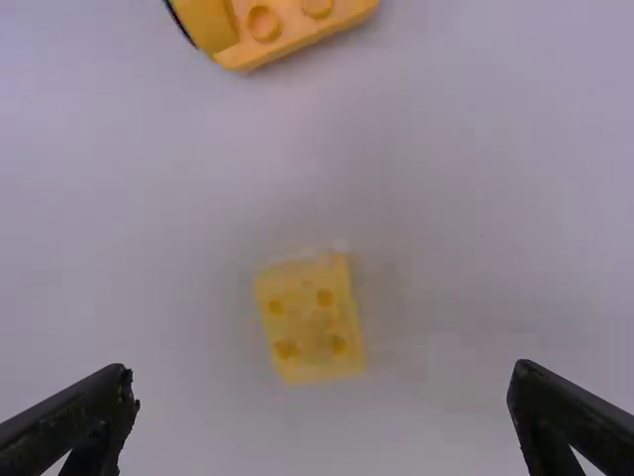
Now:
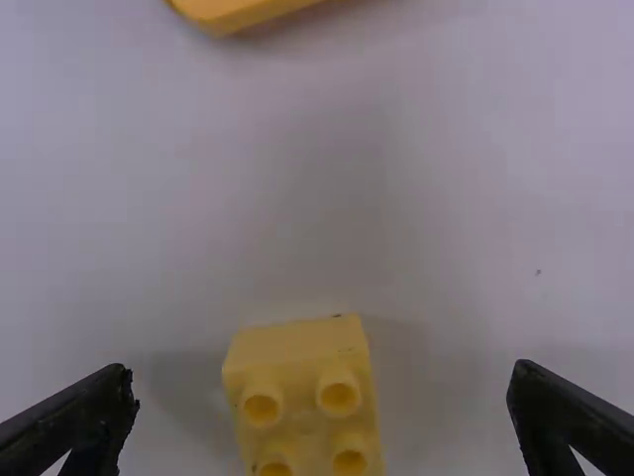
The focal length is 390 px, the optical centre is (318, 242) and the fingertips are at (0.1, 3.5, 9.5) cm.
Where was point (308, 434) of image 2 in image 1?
[307, 331]
